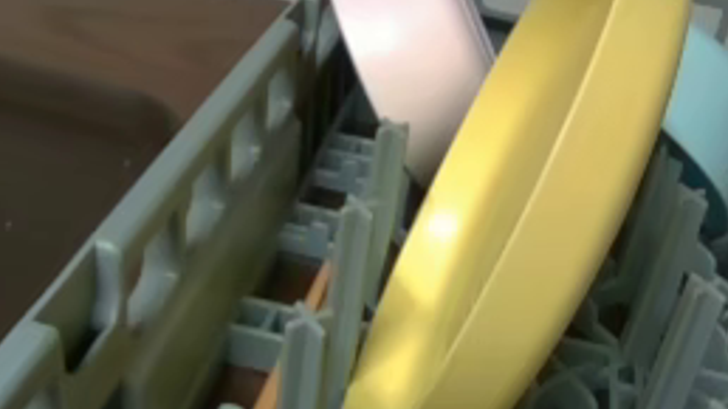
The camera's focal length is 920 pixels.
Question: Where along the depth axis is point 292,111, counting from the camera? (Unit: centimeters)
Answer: 38.5 cm

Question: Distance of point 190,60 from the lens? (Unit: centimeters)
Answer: 53.6 cm

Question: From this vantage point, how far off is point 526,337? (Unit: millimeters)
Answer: 187 mm

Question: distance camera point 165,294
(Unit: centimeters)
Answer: 28.4 cm

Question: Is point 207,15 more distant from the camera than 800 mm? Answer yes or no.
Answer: no

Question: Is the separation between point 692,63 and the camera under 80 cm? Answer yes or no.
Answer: yes

